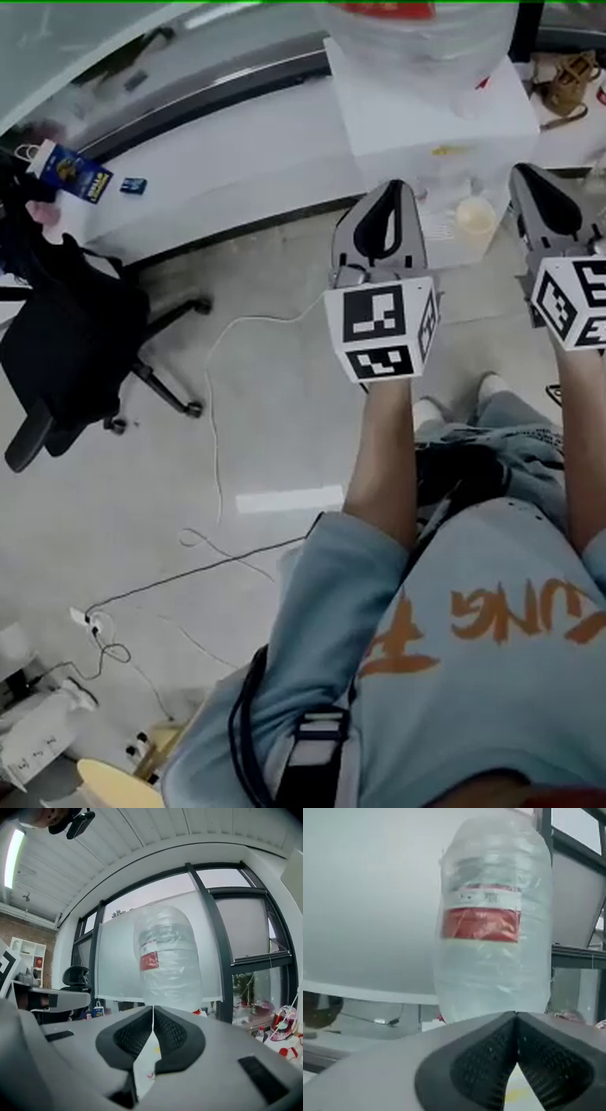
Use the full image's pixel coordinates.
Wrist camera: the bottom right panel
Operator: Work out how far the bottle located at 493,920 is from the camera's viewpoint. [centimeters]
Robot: 28.1 cm
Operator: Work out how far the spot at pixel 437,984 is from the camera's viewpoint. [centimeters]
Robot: 36.6 cm
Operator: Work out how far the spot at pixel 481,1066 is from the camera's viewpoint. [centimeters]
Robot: 8.6 cm
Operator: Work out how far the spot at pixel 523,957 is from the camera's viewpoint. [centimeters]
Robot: 28.7 cm
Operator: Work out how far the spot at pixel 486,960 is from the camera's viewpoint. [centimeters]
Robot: 28.8 cm
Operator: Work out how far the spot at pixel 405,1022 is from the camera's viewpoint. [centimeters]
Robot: 91.0 cm
